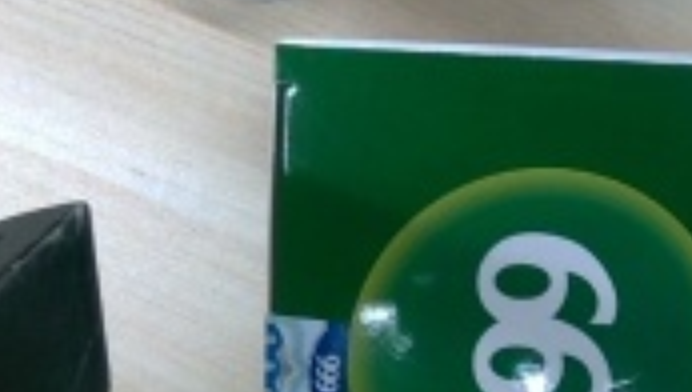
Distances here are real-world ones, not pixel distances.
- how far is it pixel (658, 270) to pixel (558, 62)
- 0.03 m
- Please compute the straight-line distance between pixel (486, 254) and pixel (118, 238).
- 0.11 m
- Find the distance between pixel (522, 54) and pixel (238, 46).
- 0.09 m
